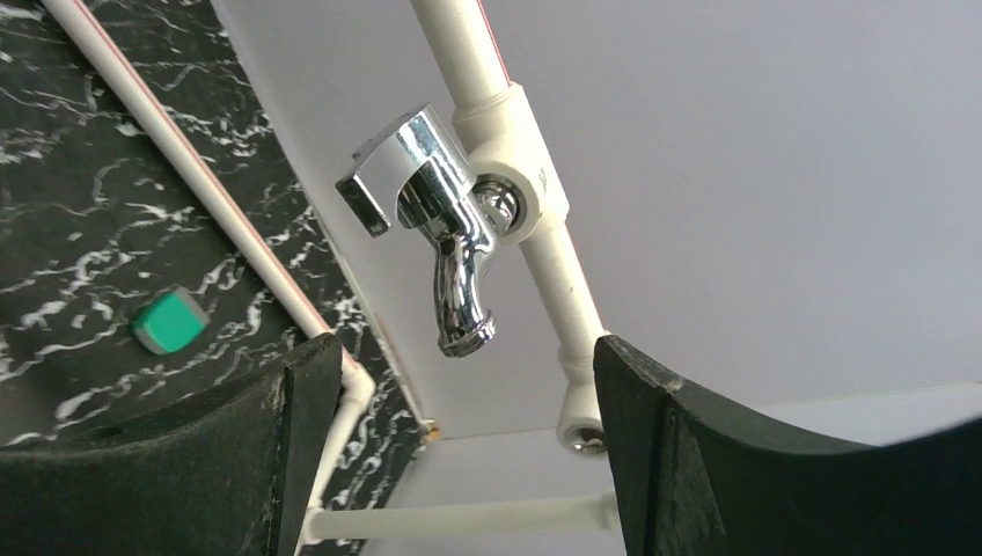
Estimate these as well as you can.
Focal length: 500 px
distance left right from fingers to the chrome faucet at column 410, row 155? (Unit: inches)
0.5 in left, approximately.

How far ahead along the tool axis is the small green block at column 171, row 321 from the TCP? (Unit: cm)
About 17.6 cm along the axis.

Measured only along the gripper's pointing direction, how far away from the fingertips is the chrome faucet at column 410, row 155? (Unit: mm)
Looks like 32 mm.

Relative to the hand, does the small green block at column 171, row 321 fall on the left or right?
Left, no doubt.

